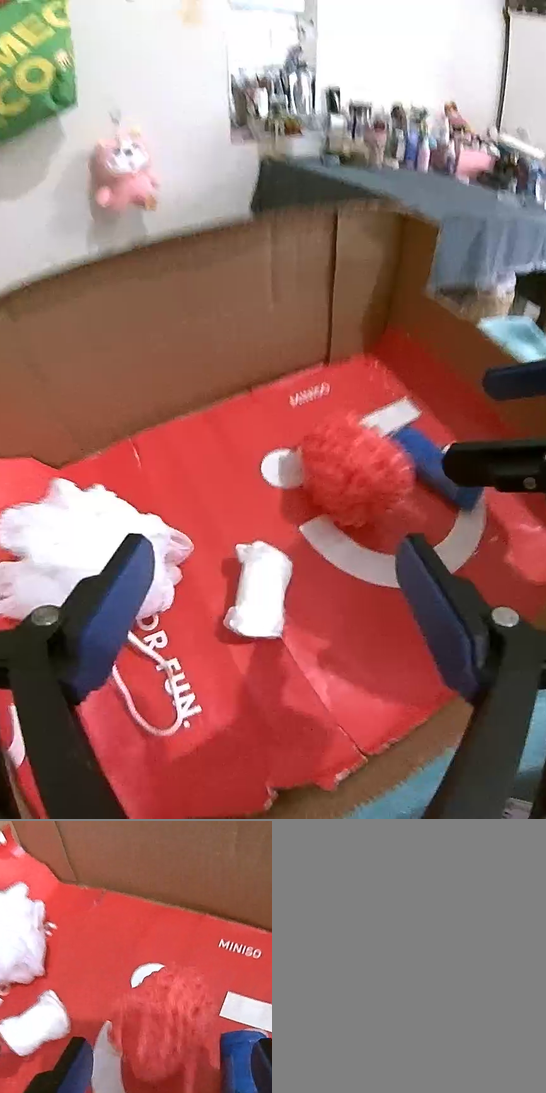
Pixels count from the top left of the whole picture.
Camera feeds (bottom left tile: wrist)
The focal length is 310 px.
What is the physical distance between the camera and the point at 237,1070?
0.562ft

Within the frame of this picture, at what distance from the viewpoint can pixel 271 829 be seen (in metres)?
0.172

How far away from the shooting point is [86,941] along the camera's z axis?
27.1 centimetres

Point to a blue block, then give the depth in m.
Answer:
(237,1086), 0.165 m

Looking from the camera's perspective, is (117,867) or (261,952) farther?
(117,867)

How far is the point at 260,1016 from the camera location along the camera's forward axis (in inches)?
8.07

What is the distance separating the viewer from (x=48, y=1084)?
8.6 cm

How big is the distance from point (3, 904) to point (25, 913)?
19 millimetres

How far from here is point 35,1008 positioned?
0.679 ft

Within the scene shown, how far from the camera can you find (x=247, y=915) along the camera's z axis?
0.240 metres

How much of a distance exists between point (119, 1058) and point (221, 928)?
13.4cm

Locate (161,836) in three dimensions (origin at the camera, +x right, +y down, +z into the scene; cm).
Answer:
(1.8, -9.0, 22.2)

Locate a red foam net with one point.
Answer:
(166, 1026)

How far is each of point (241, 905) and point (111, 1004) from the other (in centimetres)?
12.7

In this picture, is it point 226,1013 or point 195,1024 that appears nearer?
point 195,1024

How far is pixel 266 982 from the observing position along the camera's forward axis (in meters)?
0.219

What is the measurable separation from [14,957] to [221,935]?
163 mm

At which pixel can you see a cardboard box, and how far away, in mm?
(182, 843), 218 mm

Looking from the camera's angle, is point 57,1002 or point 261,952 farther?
point 261,952

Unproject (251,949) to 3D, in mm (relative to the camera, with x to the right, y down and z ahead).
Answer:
(91, -6, 237)
